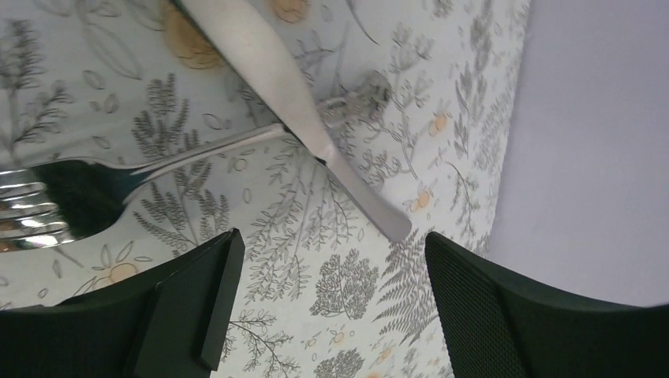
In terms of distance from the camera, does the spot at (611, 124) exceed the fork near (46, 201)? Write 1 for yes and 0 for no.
1

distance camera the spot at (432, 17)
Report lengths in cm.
19.3 cm

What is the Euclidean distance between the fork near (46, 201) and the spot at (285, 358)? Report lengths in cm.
17.5 cm

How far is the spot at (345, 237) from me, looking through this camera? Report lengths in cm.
21.7 cm

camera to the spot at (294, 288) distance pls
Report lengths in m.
0.207 m

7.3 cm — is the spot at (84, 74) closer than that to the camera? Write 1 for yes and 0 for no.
0

